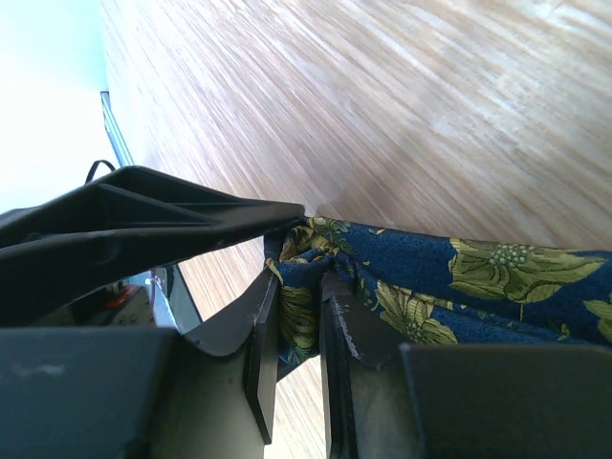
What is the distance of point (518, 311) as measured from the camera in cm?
9.5

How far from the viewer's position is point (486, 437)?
0.097 ft

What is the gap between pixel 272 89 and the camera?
0.599 feet

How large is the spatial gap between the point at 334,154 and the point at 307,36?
0.160 ft

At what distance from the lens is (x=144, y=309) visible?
18.3 cm

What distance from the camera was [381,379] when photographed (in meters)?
0.045

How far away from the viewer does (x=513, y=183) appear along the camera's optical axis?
9.4 centimetres

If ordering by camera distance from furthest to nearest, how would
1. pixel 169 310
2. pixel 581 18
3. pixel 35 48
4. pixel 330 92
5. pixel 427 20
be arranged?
pixel 35 48 → pixel 169 310 → pixel 330 92 → pixel 427 20 → pixel 581 18

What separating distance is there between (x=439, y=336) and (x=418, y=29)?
89mm

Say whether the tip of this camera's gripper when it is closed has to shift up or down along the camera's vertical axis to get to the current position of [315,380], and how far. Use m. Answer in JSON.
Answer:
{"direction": "down", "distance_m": 0.068}

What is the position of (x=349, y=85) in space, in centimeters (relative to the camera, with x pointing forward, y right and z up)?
(13.6, 1.5, 5.2)

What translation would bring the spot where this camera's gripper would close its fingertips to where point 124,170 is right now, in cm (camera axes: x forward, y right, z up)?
(0.9, -7.5, 4.3)

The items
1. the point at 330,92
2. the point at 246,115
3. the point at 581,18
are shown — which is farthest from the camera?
the point at 246,115

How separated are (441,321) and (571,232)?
4.1cm

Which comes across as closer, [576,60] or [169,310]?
[576,60]

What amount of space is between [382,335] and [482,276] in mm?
37

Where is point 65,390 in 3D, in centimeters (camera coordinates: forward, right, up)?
(3.1, -2.0, -1.3)

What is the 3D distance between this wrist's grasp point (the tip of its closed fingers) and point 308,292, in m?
0.025

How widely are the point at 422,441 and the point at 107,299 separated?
167 mm

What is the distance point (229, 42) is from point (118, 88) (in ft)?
1.343

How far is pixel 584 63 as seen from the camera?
0.077 meters

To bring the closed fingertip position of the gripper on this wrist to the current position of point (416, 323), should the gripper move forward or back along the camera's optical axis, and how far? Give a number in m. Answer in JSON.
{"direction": "back", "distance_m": 0.035}

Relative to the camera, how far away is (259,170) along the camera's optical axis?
213mm

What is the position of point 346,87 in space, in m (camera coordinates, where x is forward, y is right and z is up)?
(0.138, 0.014, 0.052)

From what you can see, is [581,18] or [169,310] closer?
[581,18]

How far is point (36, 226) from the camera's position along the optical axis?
0.372 ft

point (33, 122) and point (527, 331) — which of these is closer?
point (527, 331)
